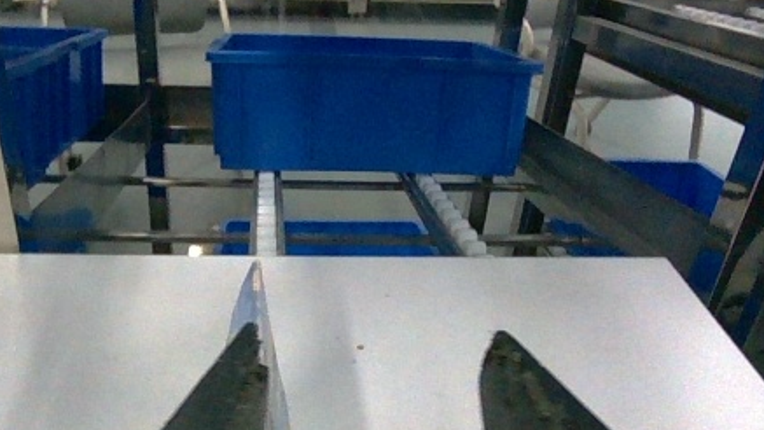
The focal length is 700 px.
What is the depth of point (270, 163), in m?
0.989
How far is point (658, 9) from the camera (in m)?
0.992
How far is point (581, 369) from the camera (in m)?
0.485
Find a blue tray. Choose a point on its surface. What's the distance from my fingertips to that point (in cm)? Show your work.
Where the fingertips would meet: at (375, 344), depth ≈ 10.1 cm
Blue tray: at (306, 102), depth ≈ 95.8 cm
Ahead = object depth − fingertip depth = 95.8 − 10.1 = 85.7 cm
Right of the fingertips ≈ -1.8 cm
Down from the fingertips ≈ -13.8 cm
Total distance = √(ahead² + right² + down²) = √(85.7² + (-1.8)² + (-13.8)²) = 86.8 cm
